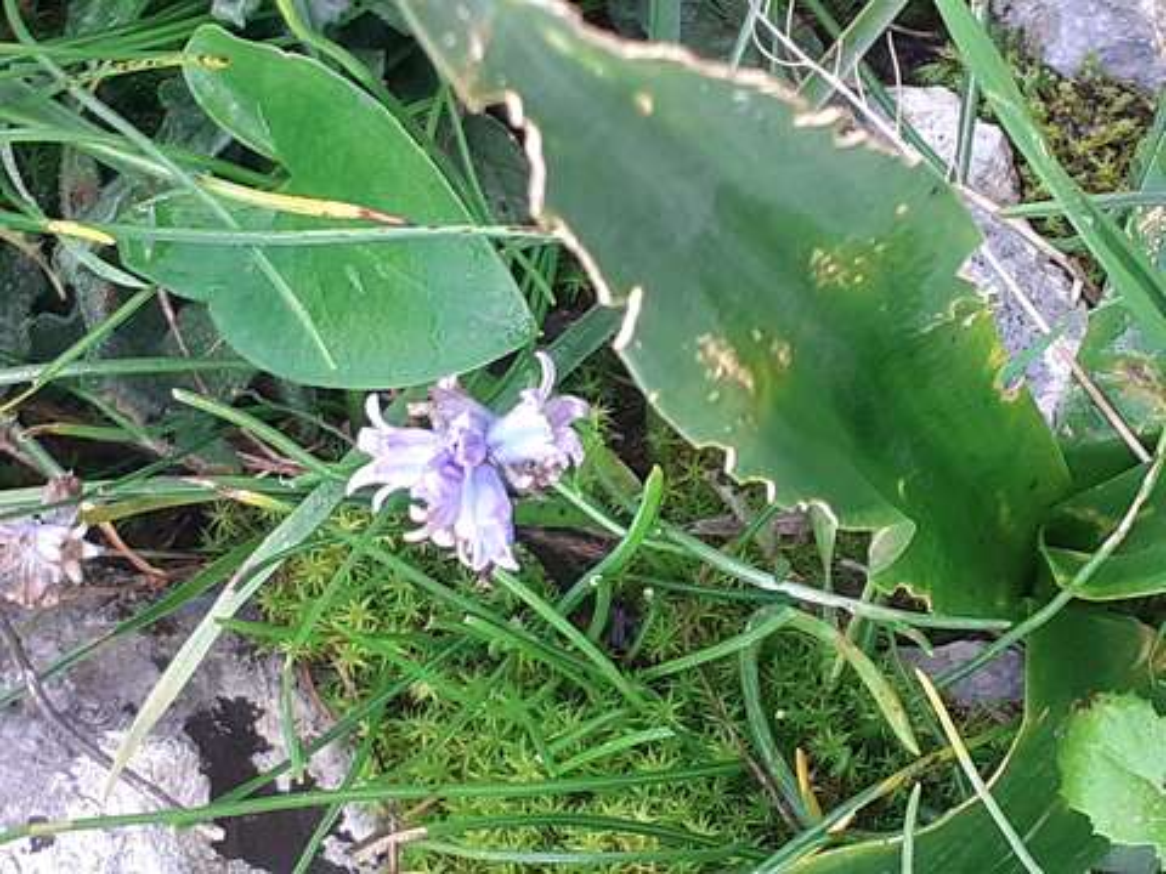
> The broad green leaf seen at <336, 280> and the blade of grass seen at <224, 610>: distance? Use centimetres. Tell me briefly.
Estimated: 5.3 centimetres.
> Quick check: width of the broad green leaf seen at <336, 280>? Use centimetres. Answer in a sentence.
I'd say 4.0 centimetres.
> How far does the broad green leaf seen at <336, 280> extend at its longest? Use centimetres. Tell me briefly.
Probably 6.3 centimetres.
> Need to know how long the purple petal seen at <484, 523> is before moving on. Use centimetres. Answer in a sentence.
It comes to about 1.4 centimetres.
